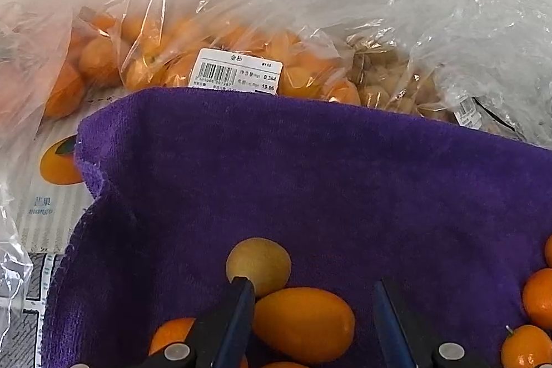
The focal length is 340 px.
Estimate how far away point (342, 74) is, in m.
0.226
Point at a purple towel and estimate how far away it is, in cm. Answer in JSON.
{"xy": [347, 192], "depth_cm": 19.7}
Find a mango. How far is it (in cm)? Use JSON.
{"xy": [53, 175], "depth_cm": 15.9}
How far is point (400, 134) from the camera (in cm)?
20.3
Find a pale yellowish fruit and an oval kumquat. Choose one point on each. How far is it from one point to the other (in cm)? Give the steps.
Pale yellowish fruit: at (258, 265), depth ≈ 13.8 cm
Oval kumquat: at (304, 324), depth ≈ 12.2 cm
Gap across the image ≈ 2.7 cm
Depth gap = 13.8 − 12.2 = 1.6 cm
Total distance = √(gap across the image² + depth gap²) = √(2.7² + 1.6²) = 3.1 cm
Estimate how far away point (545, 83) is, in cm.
29.4
